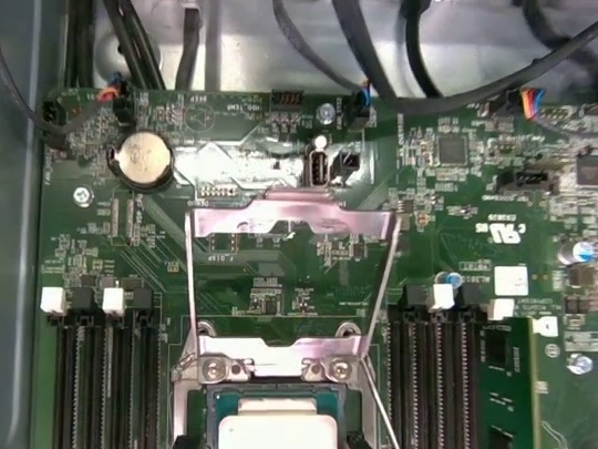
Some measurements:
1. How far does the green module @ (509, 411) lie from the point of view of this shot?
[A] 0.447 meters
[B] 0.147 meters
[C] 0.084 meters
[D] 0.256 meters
[B] 0.147 meters
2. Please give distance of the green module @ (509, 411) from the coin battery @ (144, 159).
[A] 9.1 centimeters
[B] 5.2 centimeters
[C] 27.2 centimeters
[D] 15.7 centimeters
[D] 15.7 centimeters
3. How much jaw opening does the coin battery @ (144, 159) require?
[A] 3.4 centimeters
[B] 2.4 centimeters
[B] 2.4 centimeters
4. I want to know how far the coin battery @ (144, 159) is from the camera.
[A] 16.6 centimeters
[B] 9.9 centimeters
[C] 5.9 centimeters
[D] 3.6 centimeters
[A] 16.6 centimeters
